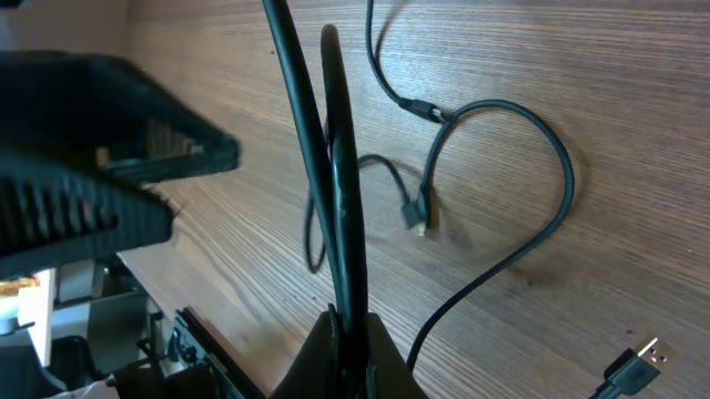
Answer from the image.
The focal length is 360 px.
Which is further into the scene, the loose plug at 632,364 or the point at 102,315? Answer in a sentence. From the camera's viewpoint, the farther of the loose plug at 632,364 and the point at 102,315 is the point at 102,315.
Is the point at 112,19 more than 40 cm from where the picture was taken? yes
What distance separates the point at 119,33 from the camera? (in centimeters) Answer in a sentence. Looking through the camera, the point at 119,33 is about 73.8 cm away.
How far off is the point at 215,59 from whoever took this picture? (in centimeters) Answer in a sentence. Looking through the camera, the point at 215,59 is about 53.4 cm away.
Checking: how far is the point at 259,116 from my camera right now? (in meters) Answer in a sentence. The point at 259,116 is at a depth of 0.472 m.
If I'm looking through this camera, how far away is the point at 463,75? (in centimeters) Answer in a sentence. From the lens, the point at 463,75 is about 29.8 cm away.
